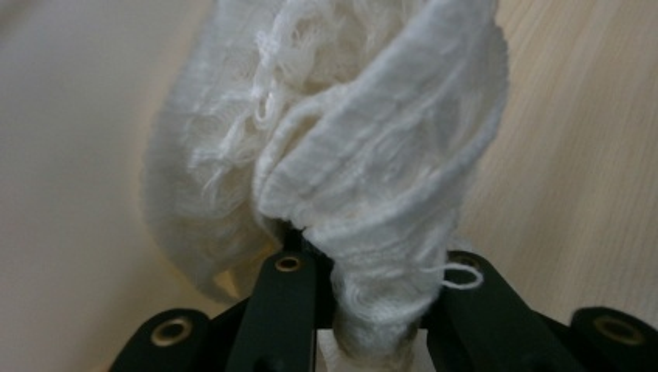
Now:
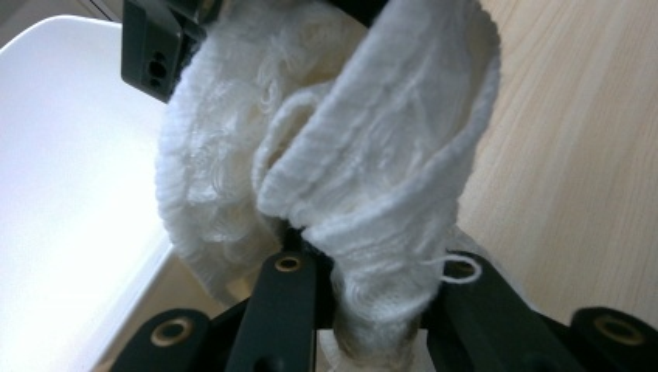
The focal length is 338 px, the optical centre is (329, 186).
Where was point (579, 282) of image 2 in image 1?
[594, 216]
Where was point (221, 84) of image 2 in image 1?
moved
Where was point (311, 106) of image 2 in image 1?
moved
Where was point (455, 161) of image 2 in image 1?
moved
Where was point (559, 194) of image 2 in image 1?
[570, 123]
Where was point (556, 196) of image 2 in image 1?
[567, 125]
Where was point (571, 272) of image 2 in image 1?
[585, 204]
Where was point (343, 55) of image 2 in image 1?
moved
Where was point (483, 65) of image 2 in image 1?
moved
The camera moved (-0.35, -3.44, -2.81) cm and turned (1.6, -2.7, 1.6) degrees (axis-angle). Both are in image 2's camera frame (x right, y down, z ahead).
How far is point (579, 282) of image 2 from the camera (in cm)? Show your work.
Match in image 1: (594, 216)
Lens distortion: small
With the camera's turn undone = (594, 216) rotated by (-1.6, 2.7, -1.6) degrees = (622, 219)
Shift in y = 219 - 282 = -63 px
Pixels from centre = 219 - 186 = 33 px
Depth = (focal length · move down - pixels from centre · move ahead) / shift = (338 · (-3.44) - 33 · (-2.81)) / (-63) = (-1162.72 - (-92.73)) / (-63) = -1069.99 / (-63) = 17.0 cm
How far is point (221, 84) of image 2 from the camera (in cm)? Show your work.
Match in image 1: it moved, so can't triangulate
Estimated depth ≈ 6.8 cm
